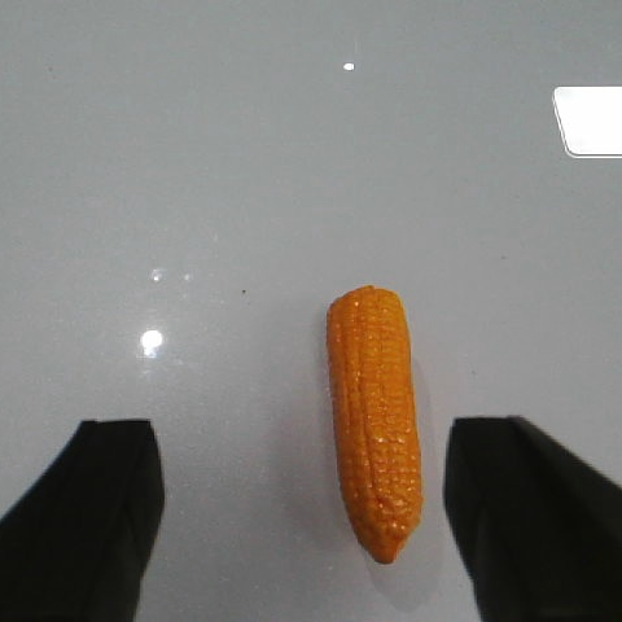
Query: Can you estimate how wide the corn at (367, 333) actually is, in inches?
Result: About 1.5in
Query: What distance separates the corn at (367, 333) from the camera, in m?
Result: About 0.321m
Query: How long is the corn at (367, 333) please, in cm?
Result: About 13.3cm
